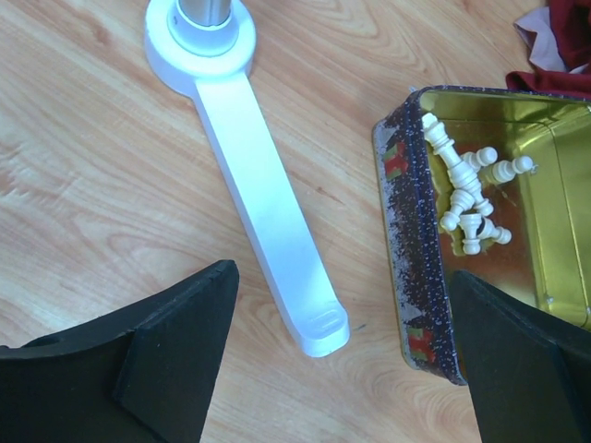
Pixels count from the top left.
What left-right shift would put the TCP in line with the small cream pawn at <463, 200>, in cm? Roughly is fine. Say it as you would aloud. right: eight centimetres
